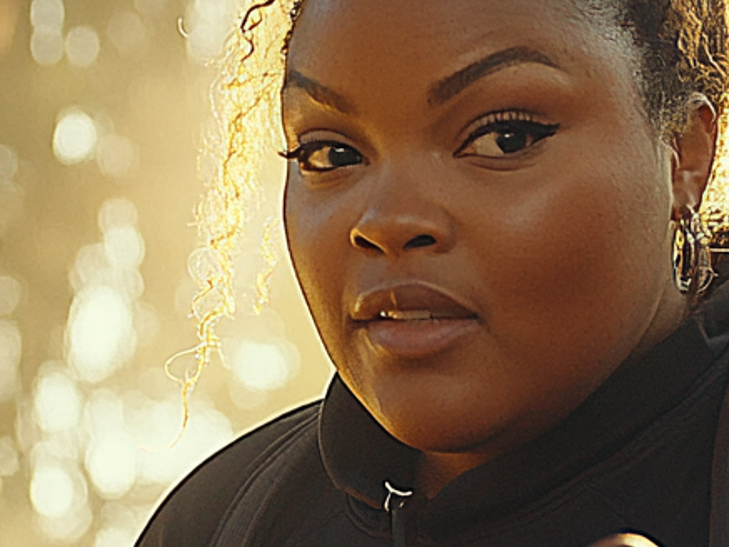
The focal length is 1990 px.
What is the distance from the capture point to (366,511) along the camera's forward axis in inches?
65.2

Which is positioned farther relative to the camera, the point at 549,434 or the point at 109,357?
the point at 109,357

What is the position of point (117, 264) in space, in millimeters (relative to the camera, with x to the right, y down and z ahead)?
(-2003, -72, 16577)

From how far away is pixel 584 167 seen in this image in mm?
1497

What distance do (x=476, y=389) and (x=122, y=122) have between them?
1372 centimetres

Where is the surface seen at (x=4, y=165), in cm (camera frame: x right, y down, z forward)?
(-265, -79, 1512)

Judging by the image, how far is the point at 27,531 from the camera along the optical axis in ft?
63.5

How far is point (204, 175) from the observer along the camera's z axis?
7.31 ft

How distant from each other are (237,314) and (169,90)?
12.8 m

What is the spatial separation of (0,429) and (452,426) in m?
15.7

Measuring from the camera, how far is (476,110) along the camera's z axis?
1.50m

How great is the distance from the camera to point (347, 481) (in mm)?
1665

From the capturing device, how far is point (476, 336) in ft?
4.93

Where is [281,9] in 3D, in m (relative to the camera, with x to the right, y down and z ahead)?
(-0.08, -0.26, 1.96)

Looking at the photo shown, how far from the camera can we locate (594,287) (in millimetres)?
1504

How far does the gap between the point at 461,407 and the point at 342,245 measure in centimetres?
16

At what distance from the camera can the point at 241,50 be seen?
2.12 metres

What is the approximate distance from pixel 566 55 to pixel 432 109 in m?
0.11

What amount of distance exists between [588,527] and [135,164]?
554 inches
